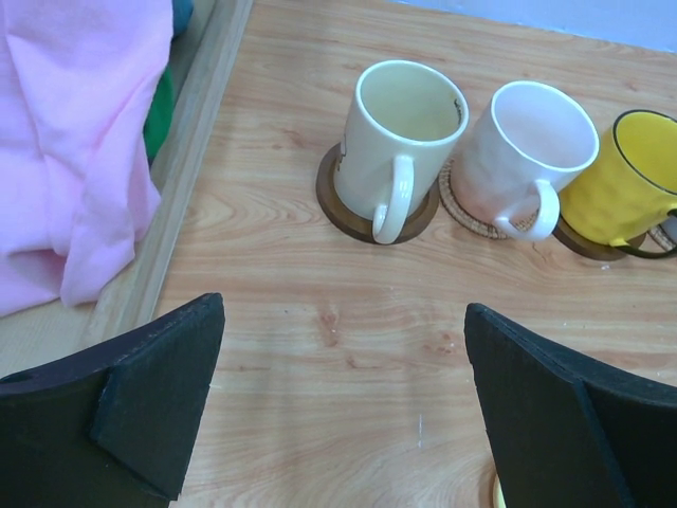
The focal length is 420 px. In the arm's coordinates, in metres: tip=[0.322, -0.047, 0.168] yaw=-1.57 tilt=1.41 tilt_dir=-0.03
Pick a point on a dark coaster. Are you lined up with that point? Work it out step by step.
Dark coaster: pixel (355, 227)
Going straight down, the gripper lands at: (306, 398)
Offset right in the picture ≈ 0.030 m
Offset up in the picture ≈ 0.134 m
Picture right, in the arm's axes = (cos(yaw), sin(yaw)) = (cos(-1.57), sin(-1.57)) = (0.001, -1.000)
Picture up, in the arm's axes = (-sin(yaw), cos(yaw)) = (1.000, 0.001)
Move = offset right × picture right + offset up × picture up = 0.030 × (0.001, -1.000) + 0.134 × (1.000, 0.001) = (0.134, -0.030) m
New position = tip + move = (0.322, -0.047) + (0.134, -0.030) = (0.456, -0.077) m
Length of the move = √(0.134² + (-0.030)²) = 0.137 m
Lined up (within 0.02 m)? 0.137 ≥ 0.02, so no
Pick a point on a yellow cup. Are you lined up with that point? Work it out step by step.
Yellow cup: pixel (624, 195)
Going straight down, the gripper lands at: (306, 398)
Offset right in the picture ≈ 0.232 m
Offset up in the picture ≈ 0.150 m
Picture right, in the arm's axes = (cos(yaw), sin(yaw)) = (cos(-1.57), sin(-1.57)) = (0.001, -1.000)
Picture up, in the arm's axes = (-sin(yaw), cos(yaw)) = (1.000, 0.001)
Move = offset right × picture right + offset up × picture up = 0.232 × (0.001, -1.000) + 0.150 × (1.000, 0.001) = (0.150, -0.232) m
New position = tip + move = (0.322, -0.047) + (0.150, -0.232) = (0.472, -0.279) m
Length of the move = √(0.150² + (-0.232)²) = 0.276 m
Lined up (within 0.02 m)? 0.276 ≥ 0.02, so no
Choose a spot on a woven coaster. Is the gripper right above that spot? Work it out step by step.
Woven coaster: pixel (480, 228)
Going straight down, the gripper lands at: (306, 398)
Offset right in the picture ≈ 0.143 m
Offset up in the picture ≈ 0.152 m
Picture right, in the arm's axes = (cos(yaw), sin(yaw)) = (cos(-1.57), sin(-1.57)) = (0.001, -1.000)
Picture up, in the arm's axes = (-sin(yaw), cos(yaw)) = (1.000, 0.001)
Move = offset right × picture right + offset up × picture up = 0.143 × (0.001, -1.000) + 0.152 × (1.000, 0.001) = (0.152, -0.143) m
New position = tip + move = (0.322, -0.047) + (0.152, -0.143) = (0.474, -0.190) m
Length of the move = √(0.152² + (-0.143)²) = 0.209 m
Lined up (within 0.02 m)? 0.209 ≥ 0.02, so no
